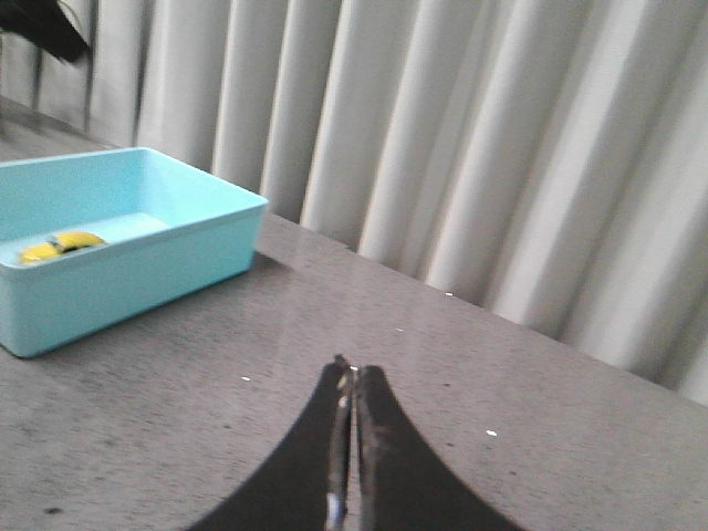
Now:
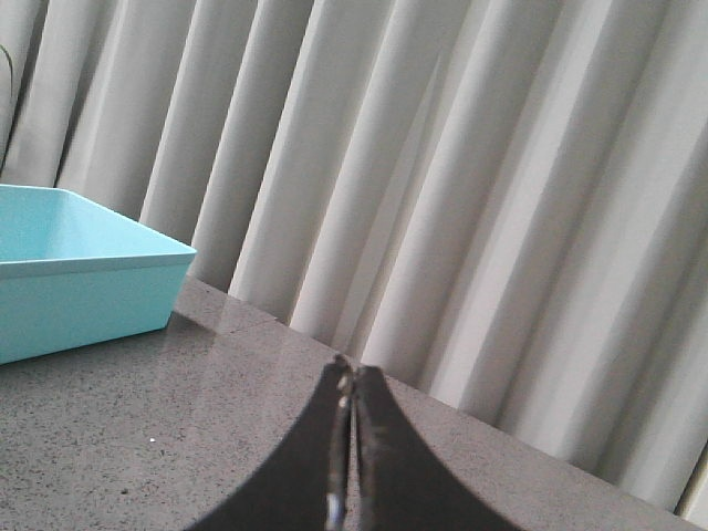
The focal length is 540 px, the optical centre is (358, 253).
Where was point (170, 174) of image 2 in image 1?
[235, 114]
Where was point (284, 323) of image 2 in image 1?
[354, 250]
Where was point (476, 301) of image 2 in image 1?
[536, 223]
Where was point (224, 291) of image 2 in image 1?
[297, 222]
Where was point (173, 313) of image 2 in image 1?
[254, 253]
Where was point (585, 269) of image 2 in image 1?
[651, 185]
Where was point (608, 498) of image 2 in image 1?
[666, 405]
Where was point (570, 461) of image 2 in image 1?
[630, 369]
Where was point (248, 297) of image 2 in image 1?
[319, 225]
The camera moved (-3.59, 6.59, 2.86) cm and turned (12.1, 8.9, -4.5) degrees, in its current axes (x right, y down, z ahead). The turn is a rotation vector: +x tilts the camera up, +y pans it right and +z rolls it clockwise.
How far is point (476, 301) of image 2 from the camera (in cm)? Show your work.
In image 1: (536, 223)
Lens distortion: small
With the camera's turn undone = (536, 223) rotated by (-12.1, -8.9, 4.5) degrees = (446, 347)
Disparity in y = 347 - 301 = 46 px
Pixels from centre = 347 - 253 = 94 px
Depth = (focal length * move down - pixels from centre * move ahead) / disparity = (540 * 6.59 - 94 * 2.86) / 46 = (3558.6 - 268.84) / 46 = 3289.76 / 46 = 71.5 cm
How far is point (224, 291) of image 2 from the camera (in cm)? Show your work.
In image 1: (297, 222)
Lens distortion: small
With the camera's turn undone = (297, 222) rotated by (-12.1, -8.9, 4.5) degrees = (207, 329)
Disparity in y = 329 - 291 = 38 px
Pixels from centre = 329 - 253 = 76 px
Depth = (focal length * move down - pixels from centre * move ahead) / disparity = (540 * 6.59 - 76 * 2.86) / 38 = (3558.6 - 217.36) / 38 = 3341.24 / 38 = 87.9 cm
